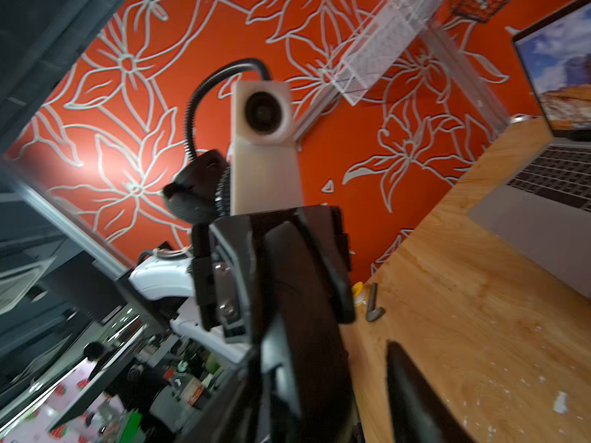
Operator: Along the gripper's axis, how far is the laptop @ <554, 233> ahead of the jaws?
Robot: Approximately 25.4 cm
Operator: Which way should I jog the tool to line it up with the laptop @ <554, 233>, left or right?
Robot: Right
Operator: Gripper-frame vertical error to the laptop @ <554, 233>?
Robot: Down: 9.5 cm
